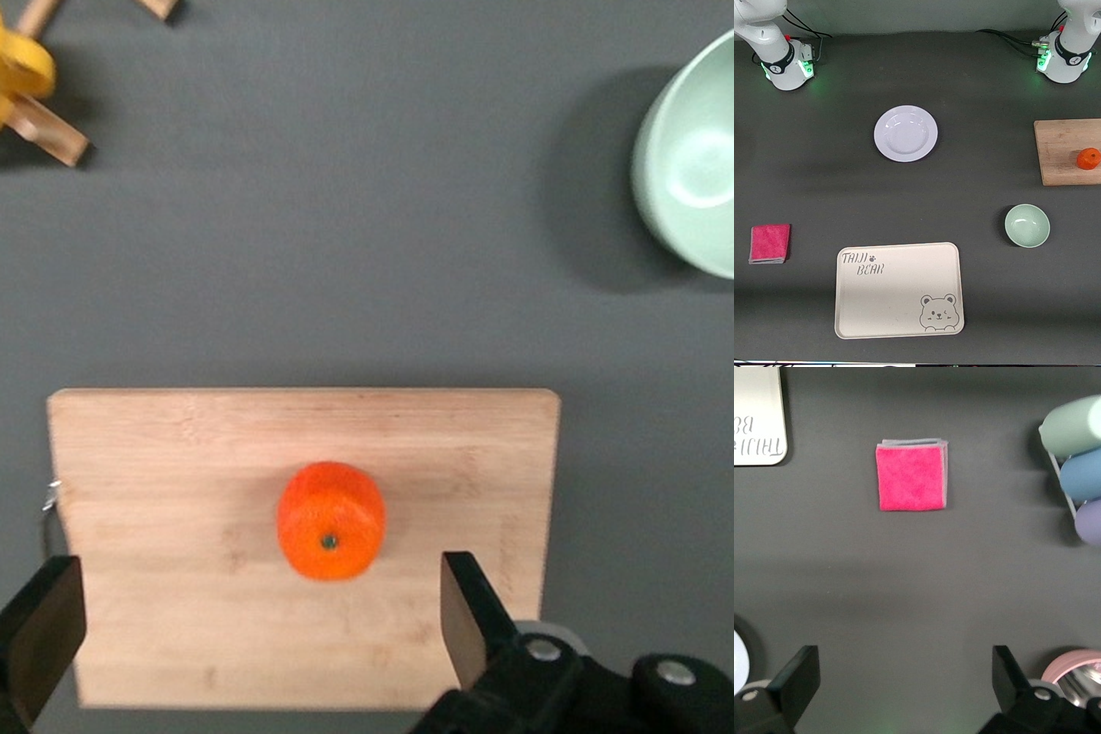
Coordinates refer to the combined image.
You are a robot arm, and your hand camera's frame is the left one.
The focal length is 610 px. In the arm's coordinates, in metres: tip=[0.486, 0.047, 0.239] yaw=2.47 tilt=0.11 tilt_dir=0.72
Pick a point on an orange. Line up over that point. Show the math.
Orange: pixel (330, 521)
Where the gripper would land: (293, 388)
Offset right in the image ≈ 0.022 m
Offset up in the image ≈ -0.066 m
Image right, in the arm's axes = (cos(yaw), sin(yaw)) = (cos(2.47), sin(2.47)) = (-0.783, 0.622)
Image up, in the arm's axes = (-sin(yaw), cos(yaw)) = (-0.622, -0.783)
Move = offset right * image right + offset up * image up = 0.022 * (-0.783, 0.622) + (-0.066) * (-0.622, -0.783) = (0.024, 0.065) m
Target = tip + move = (0.486, 0.047) + (0.024, 0.065) = (0.510, 0.112) m
Distance to move = sqrt(0.024^2 + 0.065^2) = 0.069 m
Lined up already (within 0.02 m)? 0.069 >= 0.02, so no
